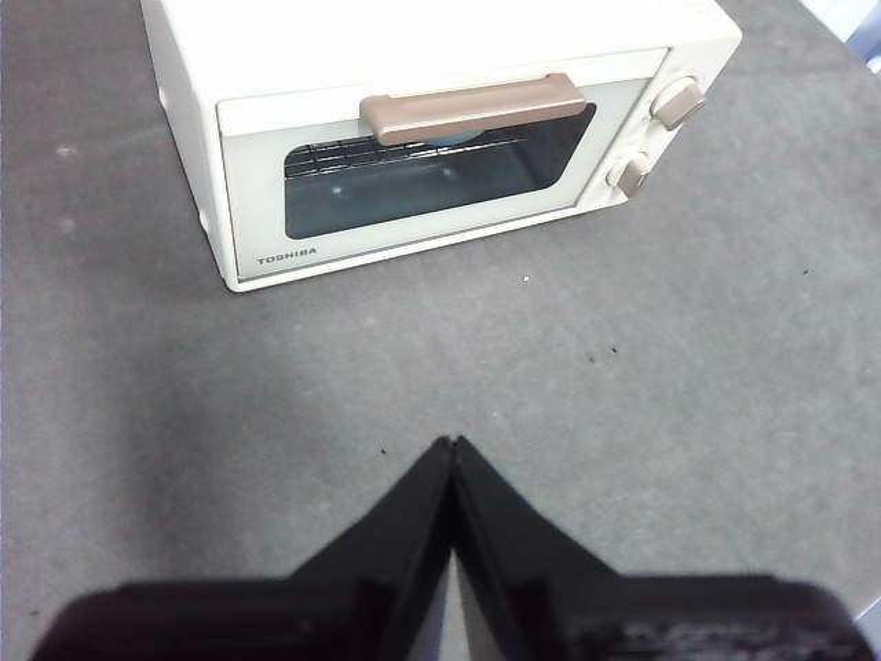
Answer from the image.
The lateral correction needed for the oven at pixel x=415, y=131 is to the left.
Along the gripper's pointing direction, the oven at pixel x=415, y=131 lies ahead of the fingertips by 9.7 inches.
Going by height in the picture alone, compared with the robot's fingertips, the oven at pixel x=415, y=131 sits higher.
